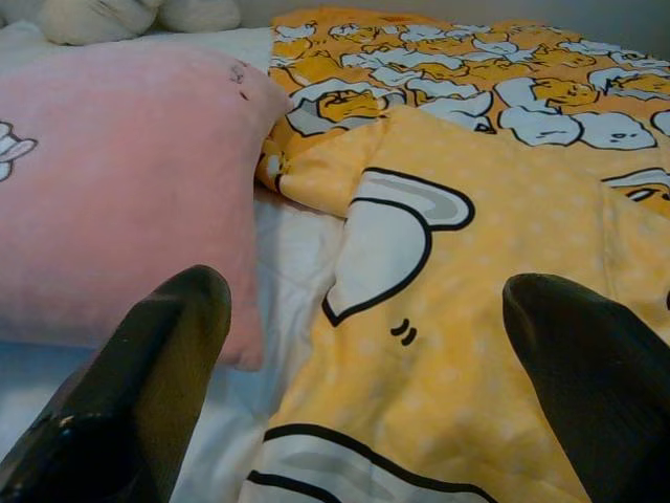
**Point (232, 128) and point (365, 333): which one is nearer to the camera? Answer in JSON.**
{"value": "point (365, 333)"}

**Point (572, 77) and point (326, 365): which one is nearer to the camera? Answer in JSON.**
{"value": "point (326, 365)"}

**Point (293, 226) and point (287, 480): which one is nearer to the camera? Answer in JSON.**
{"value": "point (287, 480)"}

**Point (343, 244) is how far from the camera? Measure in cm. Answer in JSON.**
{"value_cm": 32.5}

